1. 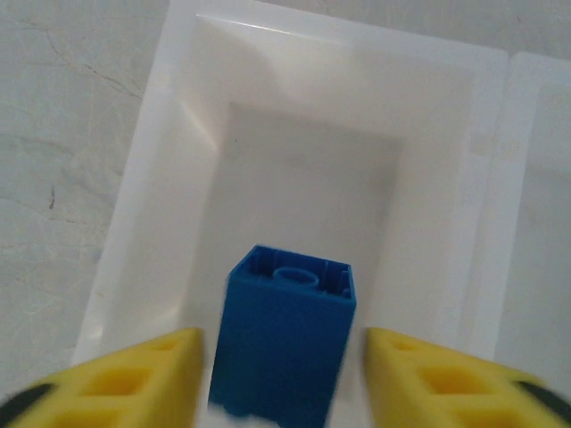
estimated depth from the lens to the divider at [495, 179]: 115 mm
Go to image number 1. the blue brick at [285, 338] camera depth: 86 mm
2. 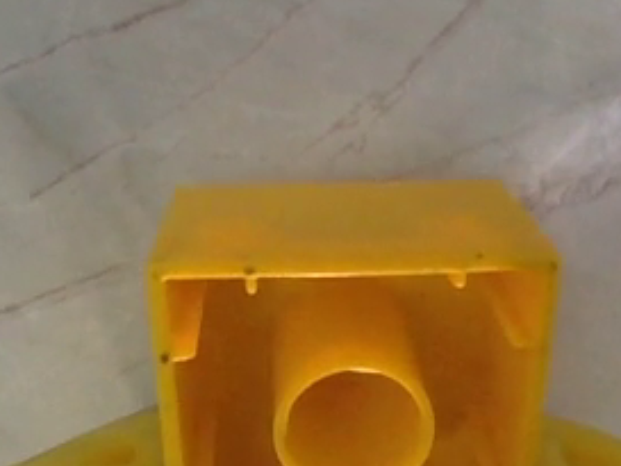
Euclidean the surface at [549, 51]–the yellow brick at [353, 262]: 34 mm
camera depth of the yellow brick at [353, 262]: 71 mm
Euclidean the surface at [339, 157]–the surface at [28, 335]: 37 mm
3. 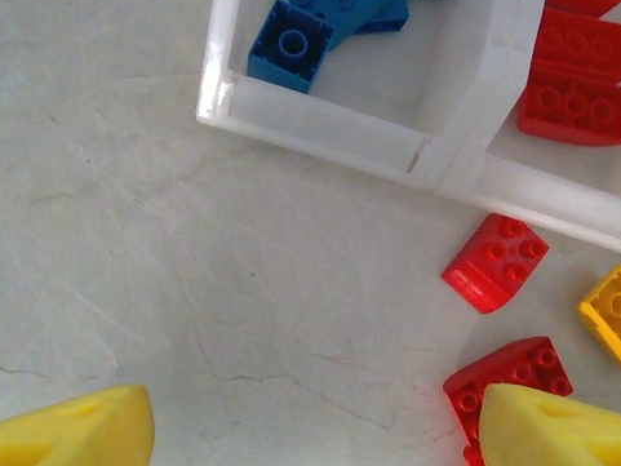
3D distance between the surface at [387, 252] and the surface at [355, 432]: 95 mm
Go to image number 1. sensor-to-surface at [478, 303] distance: 112 mm
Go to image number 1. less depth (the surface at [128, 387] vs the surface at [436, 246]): The surface at [128, 387]
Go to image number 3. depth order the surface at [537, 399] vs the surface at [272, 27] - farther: The surface at [272, 27]
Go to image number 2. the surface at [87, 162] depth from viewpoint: 88 mm
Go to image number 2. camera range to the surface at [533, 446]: 77 mm
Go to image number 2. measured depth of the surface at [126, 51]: 84 mm
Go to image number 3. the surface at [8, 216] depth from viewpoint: 246 mm
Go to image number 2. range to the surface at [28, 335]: 94 mm
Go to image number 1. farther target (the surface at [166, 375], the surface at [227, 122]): The surface at [227, 122]
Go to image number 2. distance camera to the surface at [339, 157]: 90 mm
